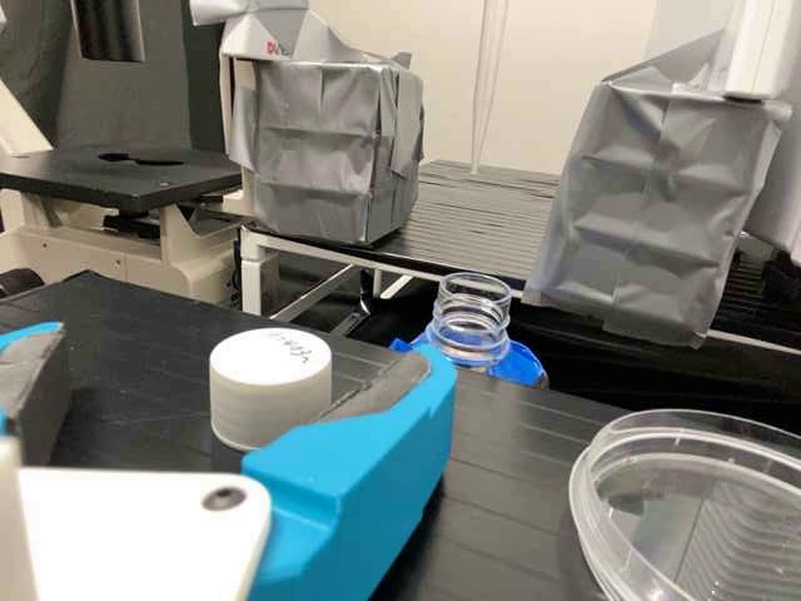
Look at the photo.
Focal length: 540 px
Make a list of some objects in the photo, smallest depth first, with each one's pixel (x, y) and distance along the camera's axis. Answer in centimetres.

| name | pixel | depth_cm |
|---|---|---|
| white plastic cap | [264, 383] | 16.6 |
| clear petri dish | [666, 505] | 17.2 |
| clear plastic bottle | [469, 322] | 24.7 |

